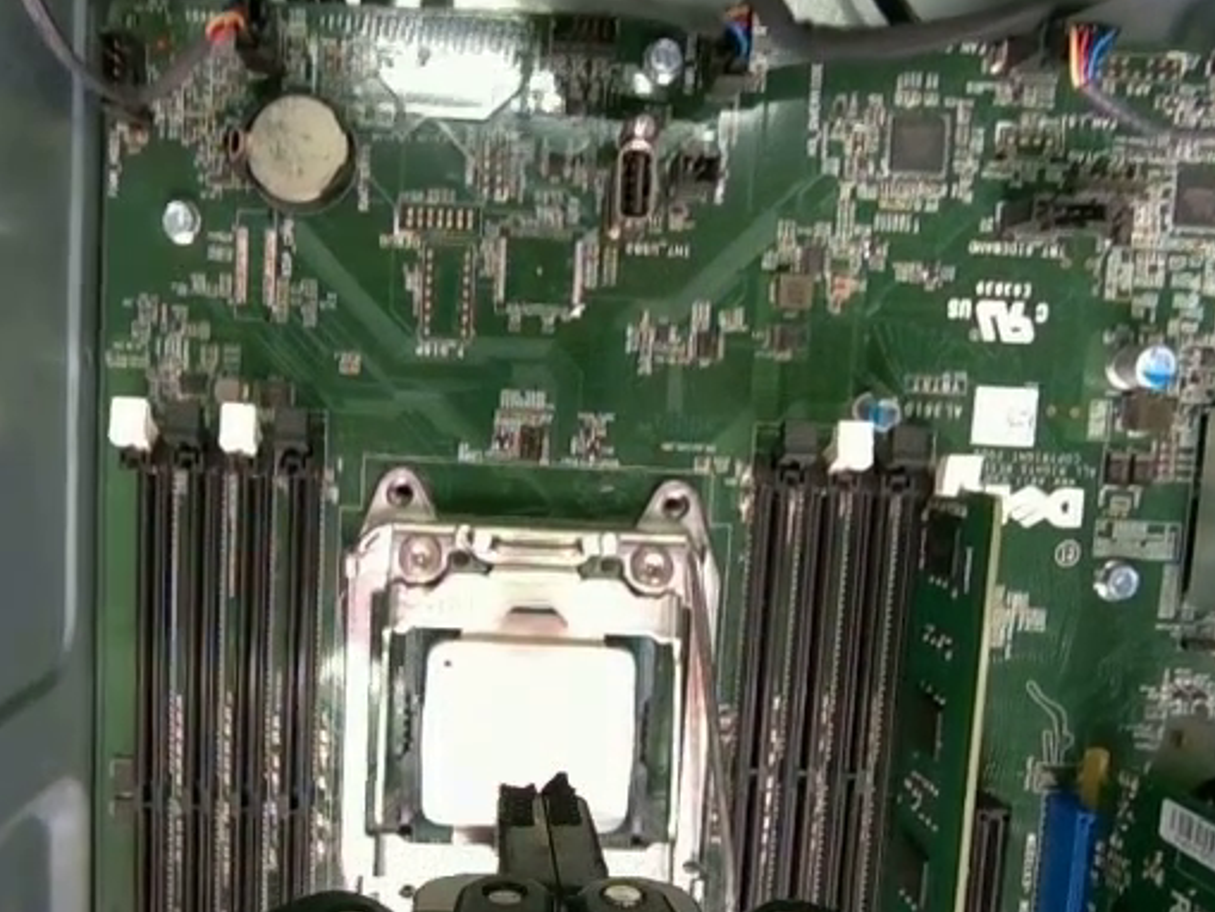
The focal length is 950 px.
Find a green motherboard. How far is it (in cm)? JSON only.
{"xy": [531, 270], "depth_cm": 19.0}
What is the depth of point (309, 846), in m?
0.199
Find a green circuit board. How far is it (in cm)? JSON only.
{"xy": [855, 247], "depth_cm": 18.9}
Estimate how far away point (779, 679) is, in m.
0.194
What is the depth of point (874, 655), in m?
0.192
